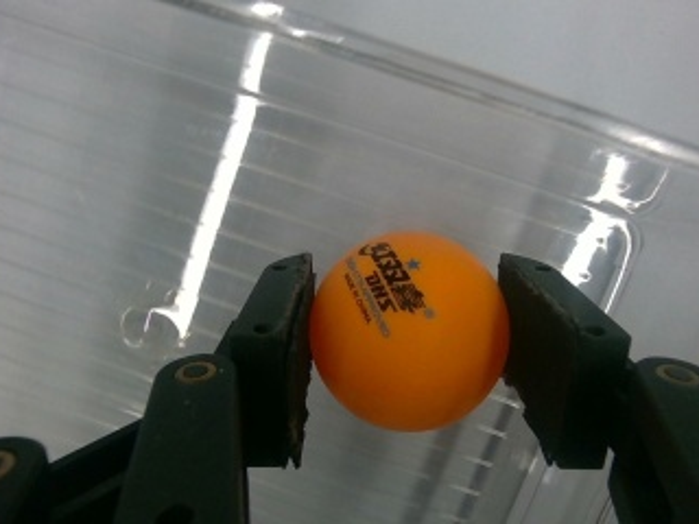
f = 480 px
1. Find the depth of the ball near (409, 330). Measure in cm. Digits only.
7.9
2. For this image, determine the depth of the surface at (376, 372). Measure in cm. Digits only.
8.0
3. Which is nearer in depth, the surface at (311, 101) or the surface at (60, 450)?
surface at (311, 101)
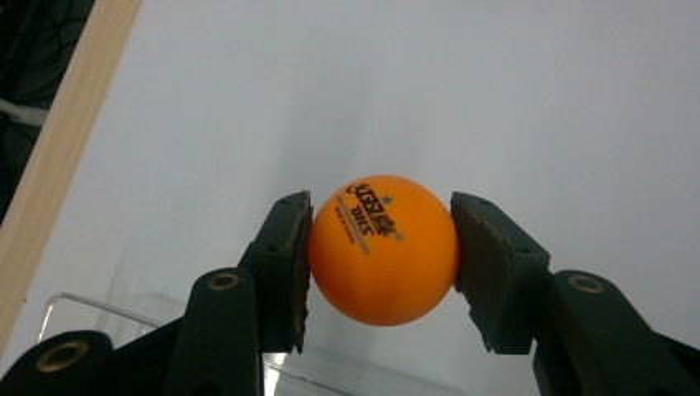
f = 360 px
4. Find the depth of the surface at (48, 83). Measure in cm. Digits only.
139.2
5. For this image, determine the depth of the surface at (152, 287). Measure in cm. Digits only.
29.2
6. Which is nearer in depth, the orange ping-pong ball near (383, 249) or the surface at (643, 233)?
orange ping-pong ball near (383, 249)
